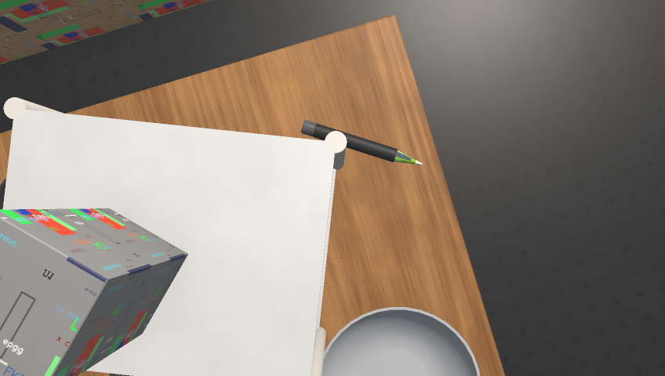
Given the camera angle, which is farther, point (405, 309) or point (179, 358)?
point (405, 309)

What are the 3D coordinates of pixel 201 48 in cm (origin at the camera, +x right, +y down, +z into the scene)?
(-27.1, -28.8, 154.1)

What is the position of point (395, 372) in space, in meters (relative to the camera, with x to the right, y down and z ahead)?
(0.073, 0.213, 0.857)

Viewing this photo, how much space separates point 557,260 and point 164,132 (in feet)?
3.682

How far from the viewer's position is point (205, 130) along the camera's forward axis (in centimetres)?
59.2

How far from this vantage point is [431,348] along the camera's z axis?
33.58 inches

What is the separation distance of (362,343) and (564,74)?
91.2 cm

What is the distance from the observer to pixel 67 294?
384mm

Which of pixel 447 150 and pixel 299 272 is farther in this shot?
pixel 447 150

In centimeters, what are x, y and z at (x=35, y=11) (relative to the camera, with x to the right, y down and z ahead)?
(-52.5, -31.3, 131.5)

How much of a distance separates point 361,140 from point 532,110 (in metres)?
0.784

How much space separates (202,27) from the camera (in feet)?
5.061

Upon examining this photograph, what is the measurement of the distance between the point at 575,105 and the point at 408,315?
34.36 inches

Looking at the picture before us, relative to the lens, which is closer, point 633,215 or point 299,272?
point 299,272

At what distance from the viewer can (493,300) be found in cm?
152.4

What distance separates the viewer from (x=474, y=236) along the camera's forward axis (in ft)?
5.010

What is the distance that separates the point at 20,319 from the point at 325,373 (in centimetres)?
49.3

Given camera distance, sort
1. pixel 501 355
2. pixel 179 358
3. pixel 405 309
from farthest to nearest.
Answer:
pixel 501 355 > pixel 405 309 > pixel 179 358

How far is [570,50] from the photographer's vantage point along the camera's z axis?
1.535 metres

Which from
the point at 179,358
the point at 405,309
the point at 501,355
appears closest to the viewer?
the point at 179,358

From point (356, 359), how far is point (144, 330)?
332 millimetres

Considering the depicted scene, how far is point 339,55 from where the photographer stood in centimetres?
87.1

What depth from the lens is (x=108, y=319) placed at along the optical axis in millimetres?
438
